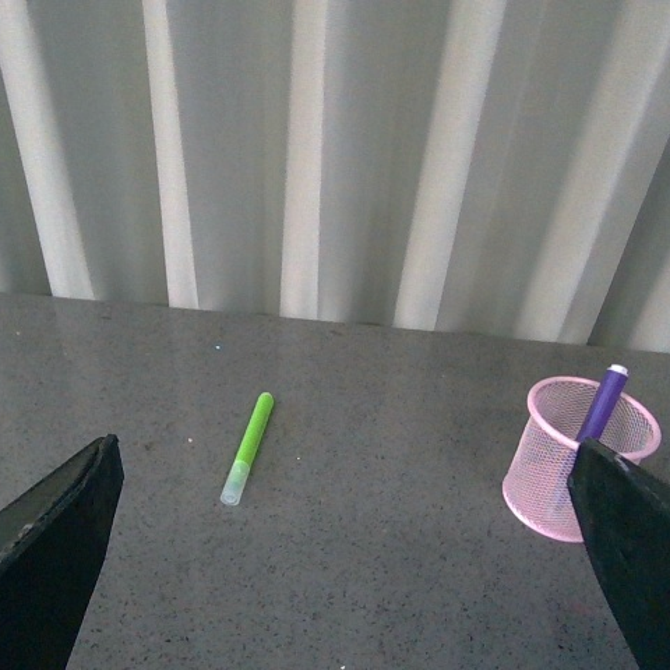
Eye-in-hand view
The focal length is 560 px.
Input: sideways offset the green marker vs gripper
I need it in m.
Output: left 0.044
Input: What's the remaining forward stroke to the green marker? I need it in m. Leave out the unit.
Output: 0.293
